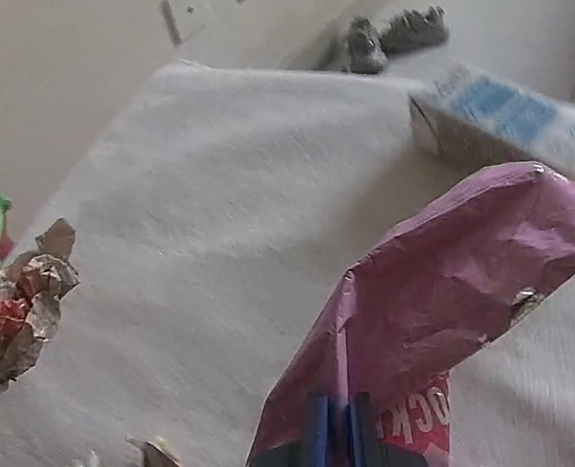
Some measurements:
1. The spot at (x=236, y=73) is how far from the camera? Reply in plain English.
In camera coordinates, the spot at (x=236, y=73) has a depth of 15.8 inches.
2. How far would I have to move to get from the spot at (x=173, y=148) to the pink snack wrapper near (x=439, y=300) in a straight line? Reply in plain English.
From the spot at (x=173, y=148) to the pink snack wrapper near (x=439, y=300) it is 10.9 inches.
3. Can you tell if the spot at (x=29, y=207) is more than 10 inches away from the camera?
yep
